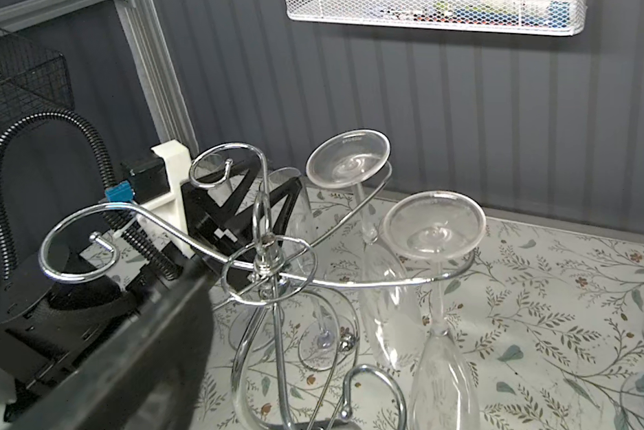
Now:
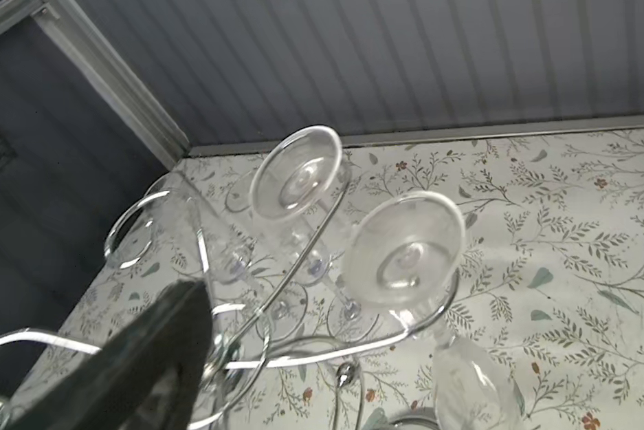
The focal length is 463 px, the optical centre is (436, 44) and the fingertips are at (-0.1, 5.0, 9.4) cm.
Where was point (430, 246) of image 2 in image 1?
[453, 232]
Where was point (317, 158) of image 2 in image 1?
[367, 154]
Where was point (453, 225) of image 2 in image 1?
[473, 221]
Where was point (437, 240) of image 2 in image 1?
[460, 229]
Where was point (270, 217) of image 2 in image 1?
[322, 183]
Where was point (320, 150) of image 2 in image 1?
[371, 149]
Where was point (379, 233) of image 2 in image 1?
[412, 215]
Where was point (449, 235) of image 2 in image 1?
[470, 227]
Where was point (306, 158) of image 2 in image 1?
[358, 152]
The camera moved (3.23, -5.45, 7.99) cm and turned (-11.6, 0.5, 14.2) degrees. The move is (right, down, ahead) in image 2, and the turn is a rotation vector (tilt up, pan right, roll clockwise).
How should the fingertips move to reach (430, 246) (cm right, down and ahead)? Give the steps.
Same point in image 1: (453, 232)
Lens distortion: small
Corrected for the turn = (453, 232) rotated by (11.6, -0.5, -14.2) degrees = (480, 122)
Shift in y = 122 − 246 = -124 px
Pixels from centre = 122 − 44 = 78 px
Depth = (focal length × move down − pixels from centre × move ahead) ÷ shift = (463 × (-5.45) − 78 × 7.99) ÷ (-124) = (-2523.35 − 623.22) ÷ (-124) = -3146.57 ÷ (-124) = 25.4 cm
Right of the camera ≈ -0.3 cm
Down from the camera ≈ 10.3 cm
Offset = (right, down, depth) − fingertips = (-0.3, 10.3, 25.4) − (-0.1, 5.0, 9.4) = (-0.2, 5.3, 16.0) cm
Between the fingers? no
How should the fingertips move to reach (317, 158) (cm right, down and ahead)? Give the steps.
Same point in image 1: (367, 154)
Lens distortion: small
Corrected for the turn = (367, 154) rotated by (11.6, -0.5, -14.2) degrees = (382, 73)
Shift in y = 73 − 158 = -85 px
Pixels from centre = 73 − 44 = 29 px
Depth = (focal length × move down − pixels from centre × move ahead) ÷ shift = (463 × (-5.45) − 29 × 7.99) ÷ (-85) = (-2523.35 − 231.71) ÷ (-85) = -2755.06 ÷ (-85) = 32.4 cm
Right of the camera ≈ -8.3 cm
Down from the camera ≈ 7.5 cm
Offset = (right, down, depth) − fingertips = (-8.3, 7.5, 32.4) − (-0.1, 5.0, 9.4) = (-8.2, 2.5, 23.0) cm
Between the fingers? no
